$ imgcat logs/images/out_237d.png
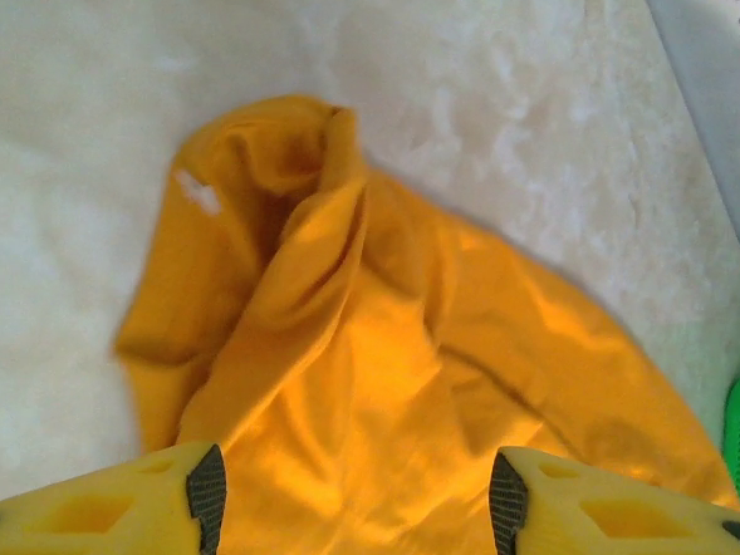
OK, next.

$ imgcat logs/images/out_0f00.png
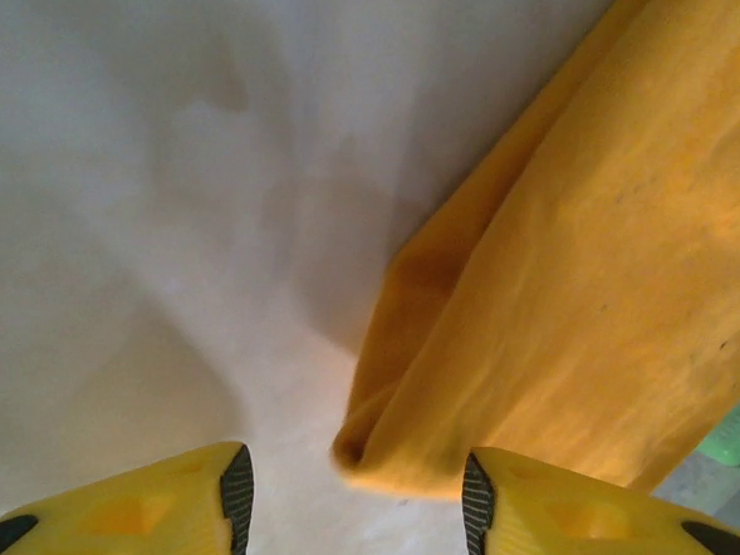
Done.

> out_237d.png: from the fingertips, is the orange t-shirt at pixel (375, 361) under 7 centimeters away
no
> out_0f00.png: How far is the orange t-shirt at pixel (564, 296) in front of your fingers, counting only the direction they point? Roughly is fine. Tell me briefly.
Roughly 4 centimeters.
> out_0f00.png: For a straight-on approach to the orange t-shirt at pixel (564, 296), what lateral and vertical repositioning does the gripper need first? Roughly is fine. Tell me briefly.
Roughly 5 centimeters right and 2 centimeters up.
